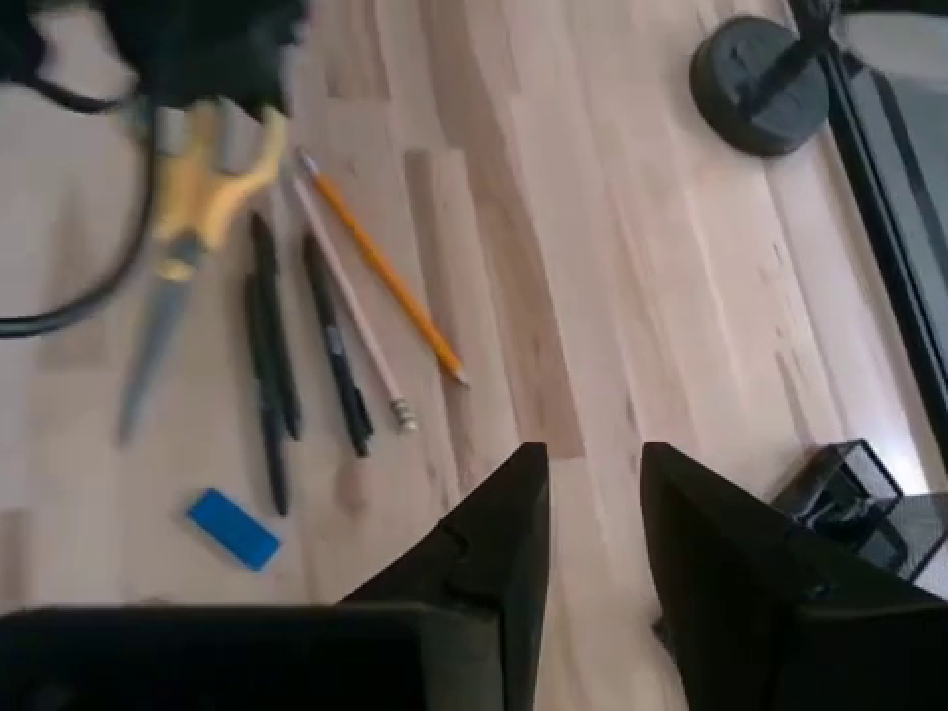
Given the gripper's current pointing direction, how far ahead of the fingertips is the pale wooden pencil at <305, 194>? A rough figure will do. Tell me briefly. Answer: Something like 327 mm.
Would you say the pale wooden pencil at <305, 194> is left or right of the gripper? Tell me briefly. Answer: Confirmed: left.
